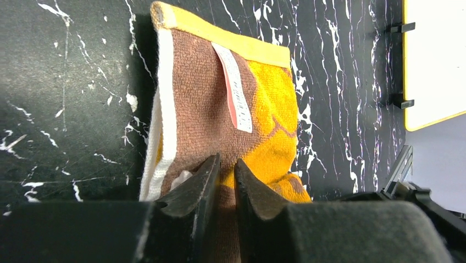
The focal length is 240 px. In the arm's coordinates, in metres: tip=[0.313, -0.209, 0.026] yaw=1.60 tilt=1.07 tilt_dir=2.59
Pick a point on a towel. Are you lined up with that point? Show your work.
Towel: at (196, 131)
Where the gripper would land, going straight down: (225, 163)
Gap right in the picture ≈ -0.024 m
Gap up in the picture ≈ 0.021 m
Picture right, in the arm's axes = (cos(yaw), sin(yaw)) = (cos(1.60), sin(1.60)) = (-0.029, 1.000)
Picture up, in the arm's axes = (-sin(yaw), cos(yaw)) = (-1.000, -0.029)
Move = gap right * picture right + gap up * picture up = -0.024 * (-0.029, 1.000) + 0.021 * (-1.000, -0.029) = (-0.020, -0.025) m
Target = tip + move = (0.313, -0.209) + (-0.020, -0.025) = (0.293, -0.234) m
Length of the move = sqrt((-0.020)^2 + (-0.025)^2) = 0.032 m
Lined up (within 0.02 m)? 0.032 >= 0.02, so no
